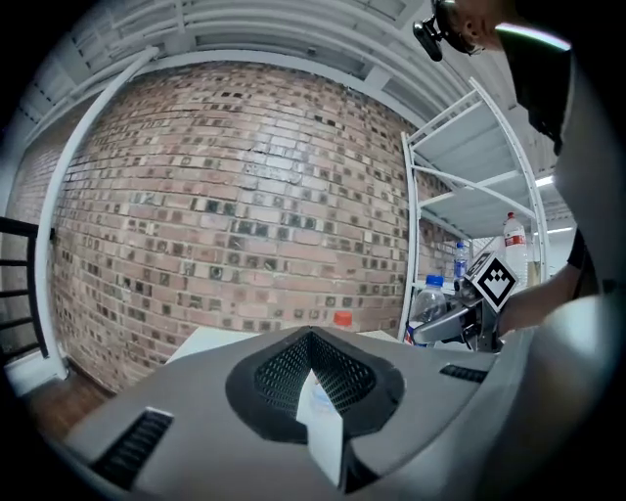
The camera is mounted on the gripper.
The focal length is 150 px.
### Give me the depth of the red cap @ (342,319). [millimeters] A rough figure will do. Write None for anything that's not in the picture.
approx. 226 mm

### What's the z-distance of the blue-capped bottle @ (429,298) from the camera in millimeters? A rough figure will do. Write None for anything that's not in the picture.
approx. 204 mm

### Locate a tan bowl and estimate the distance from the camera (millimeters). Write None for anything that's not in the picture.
None

